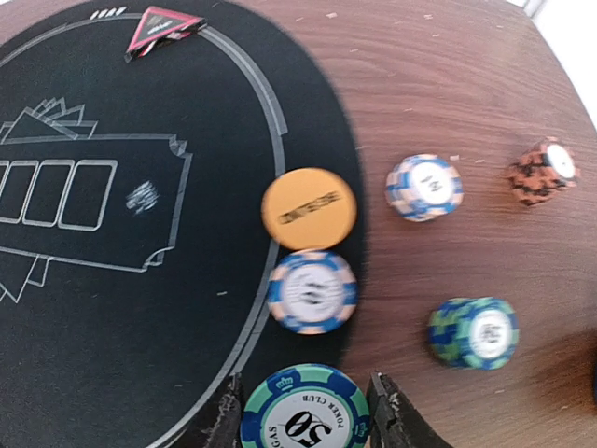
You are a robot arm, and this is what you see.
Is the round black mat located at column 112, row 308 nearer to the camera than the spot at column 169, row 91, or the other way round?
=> round black mat located at column 112, row 308
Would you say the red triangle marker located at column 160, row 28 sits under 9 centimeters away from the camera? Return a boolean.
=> false
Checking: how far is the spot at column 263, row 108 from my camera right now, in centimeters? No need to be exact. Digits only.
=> 20
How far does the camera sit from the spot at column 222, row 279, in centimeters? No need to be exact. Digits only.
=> 16
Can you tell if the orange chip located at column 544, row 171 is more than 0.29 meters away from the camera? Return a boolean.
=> false
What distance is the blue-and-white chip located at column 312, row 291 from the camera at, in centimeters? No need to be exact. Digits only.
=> 15
